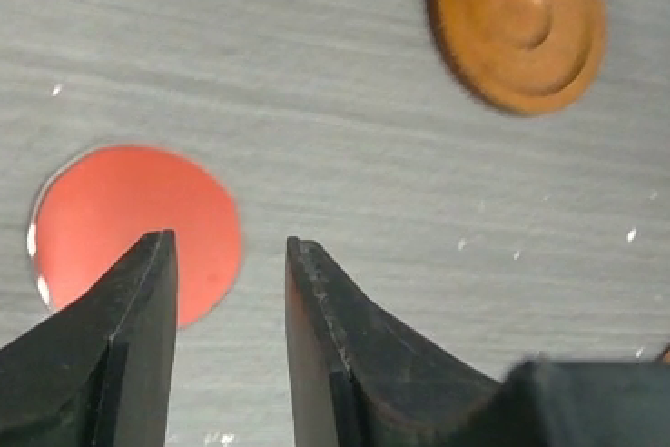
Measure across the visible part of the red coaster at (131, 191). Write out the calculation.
True size ≈ 8.6 cm
Edge pixels: (33, 219), (240, 246)
Apparent size = √((240 − 33)² + (246 − 219)²) = 209 px
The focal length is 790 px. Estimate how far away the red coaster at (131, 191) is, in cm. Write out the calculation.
Depth = focal length × true size ÷ apparent size = 790 × 8.6 ÷ 209 = 32.5 cm
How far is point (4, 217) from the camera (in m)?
0.300
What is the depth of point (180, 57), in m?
0.336
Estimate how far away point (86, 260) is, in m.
0.309
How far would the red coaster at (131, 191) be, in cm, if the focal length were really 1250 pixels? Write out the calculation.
Depth = focal length × true size ÷ apparent size = 1250 × 8.6 ÷ 209 = 51.4 cm
